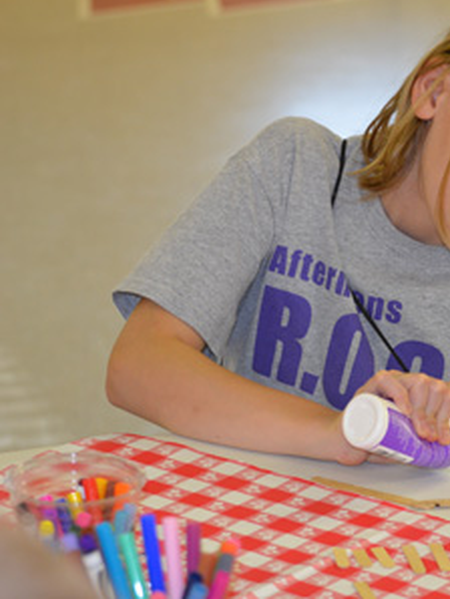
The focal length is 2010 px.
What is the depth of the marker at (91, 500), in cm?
149.1
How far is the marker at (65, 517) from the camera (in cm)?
142.0
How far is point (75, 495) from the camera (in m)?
1.50
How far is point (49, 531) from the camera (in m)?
1.38
